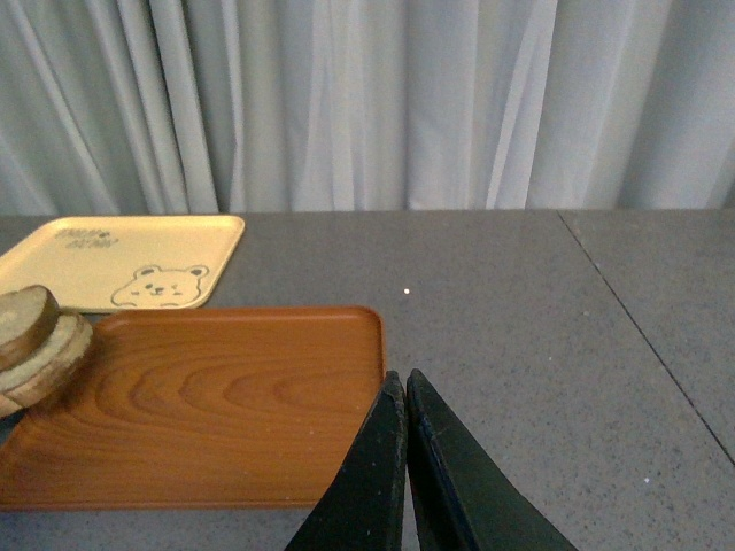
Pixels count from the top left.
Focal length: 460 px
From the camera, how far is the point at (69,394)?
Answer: Roughly 408 mm
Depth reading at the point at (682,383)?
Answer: Roughly 413 mm
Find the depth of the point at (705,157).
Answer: Roughly 652 mm
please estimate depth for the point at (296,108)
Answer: Roughly 622 mm
